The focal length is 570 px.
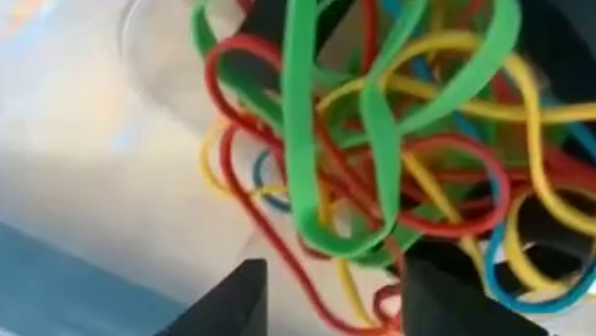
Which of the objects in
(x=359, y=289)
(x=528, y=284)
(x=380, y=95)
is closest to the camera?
(x=380, y=95)

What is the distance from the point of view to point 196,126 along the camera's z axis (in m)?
0.167

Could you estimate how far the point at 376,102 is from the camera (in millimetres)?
112

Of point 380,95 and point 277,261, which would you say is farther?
point 277,261

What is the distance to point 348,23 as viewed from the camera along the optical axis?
131mm

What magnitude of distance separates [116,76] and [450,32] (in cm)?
9.5

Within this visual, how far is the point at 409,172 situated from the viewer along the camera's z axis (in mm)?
127

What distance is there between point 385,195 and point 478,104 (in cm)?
2.6

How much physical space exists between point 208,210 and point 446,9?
101mm

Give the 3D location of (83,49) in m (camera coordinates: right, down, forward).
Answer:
(-0.060, -0.033, 0.155)

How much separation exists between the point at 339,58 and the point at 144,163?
0.241 ft

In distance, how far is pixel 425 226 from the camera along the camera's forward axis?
0.419ft

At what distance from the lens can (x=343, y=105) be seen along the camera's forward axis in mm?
125

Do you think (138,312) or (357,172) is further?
(138,312)

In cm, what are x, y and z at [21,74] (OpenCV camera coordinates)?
(-8.0, -2.7, 16.0)

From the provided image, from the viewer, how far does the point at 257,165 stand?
0.170 meters

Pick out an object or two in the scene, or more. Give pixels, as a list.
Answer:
- clear bin [0, 198]

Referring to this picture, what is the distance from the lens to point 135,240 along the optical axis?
0.192 metres
